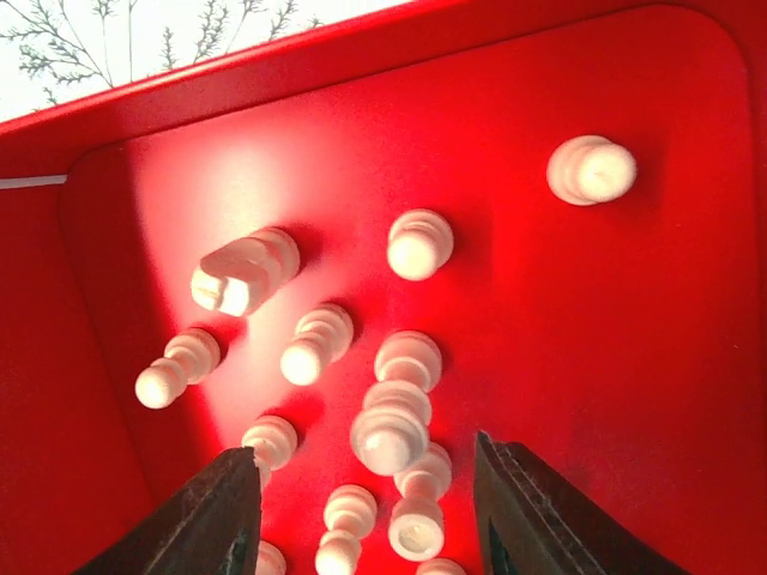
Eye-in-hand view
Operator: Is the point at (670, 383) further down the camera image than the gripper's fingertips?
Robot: no
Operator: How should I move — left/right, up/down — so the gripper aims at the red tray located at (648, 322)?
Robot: right by 7 centimeters, up by 1 centimeter
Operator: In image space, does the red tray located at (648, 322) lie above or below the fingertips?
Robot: above
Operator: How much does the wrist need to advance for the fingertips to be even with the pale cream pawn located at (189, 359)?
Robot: 5 centimeters
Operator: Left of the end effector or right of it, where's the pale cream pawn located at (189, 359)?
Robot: left
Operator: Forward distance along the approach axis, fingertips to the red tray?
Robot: 4 centimeters
